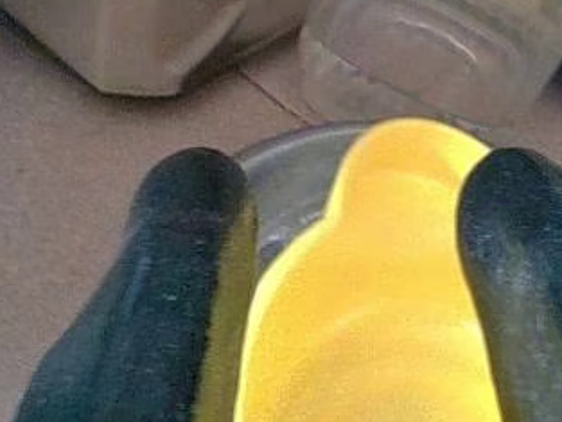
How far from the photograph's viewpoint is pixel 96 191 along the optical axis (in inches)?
8.67

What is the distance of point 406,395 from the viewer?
0.600ft

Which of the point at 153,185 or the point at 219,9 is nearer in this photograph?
the point at 153,185

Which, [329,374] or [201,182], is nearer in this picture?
[201,182]

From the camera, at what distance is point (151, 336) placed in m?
0.06

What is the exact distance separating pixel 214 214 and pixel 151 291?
1.6 cm

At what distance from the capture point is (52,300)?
197mm

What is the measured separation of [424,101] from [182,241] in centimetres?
18.7

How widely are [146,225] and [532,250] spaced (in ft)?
0.14

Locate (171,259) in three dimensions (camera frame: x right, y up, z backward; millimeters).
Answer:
(-11, -5, -71)

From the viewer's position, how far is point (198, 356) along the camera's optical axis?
0.204 feet

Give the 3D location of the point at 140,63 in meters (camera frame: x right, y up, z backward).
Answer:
(-0.042, 0.045, -0.215)

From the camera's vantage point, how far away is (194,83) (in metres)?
0.23

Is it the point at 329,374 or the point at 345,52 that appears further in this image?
the point at 345,52

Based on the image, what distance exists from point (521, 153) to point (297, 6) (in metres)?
0.17

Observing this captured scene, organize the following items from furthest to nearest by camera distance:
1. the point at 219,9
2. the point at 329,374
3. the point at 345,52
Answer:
the point at 345,52 → the point at 219,9 → the point at 329,374

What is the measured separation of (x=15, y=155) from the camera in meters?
0.22

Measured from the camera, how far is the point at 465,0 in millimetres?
232

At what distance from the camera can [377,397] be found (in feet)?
0.59

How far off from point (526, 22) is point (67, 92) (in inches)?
6.20

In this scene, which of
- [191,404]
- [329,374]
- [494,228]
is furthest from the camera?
[329,374]

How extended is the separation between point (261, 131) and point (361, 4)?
2.19 inches

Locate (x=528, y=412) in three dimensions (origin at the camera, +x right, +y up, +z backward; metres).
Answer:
(0.025, -0.020, -0.072)
